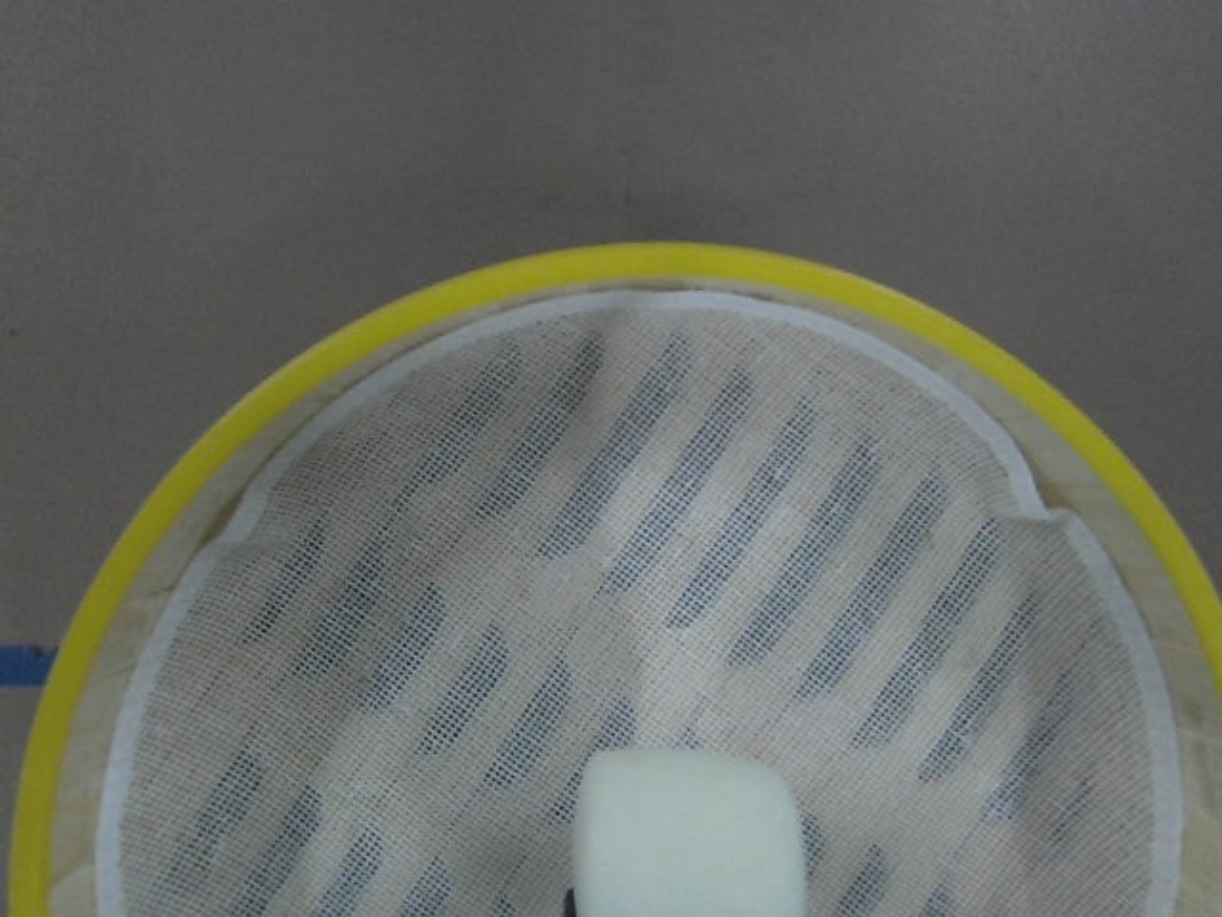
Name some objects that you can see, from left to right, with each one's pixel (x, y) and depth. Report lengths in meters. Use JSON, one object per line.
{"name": "blue tape", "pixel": [20, 665], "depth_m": 0.210}
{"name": "white mesh cloth", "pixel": [541, 537], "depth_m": 0.190}

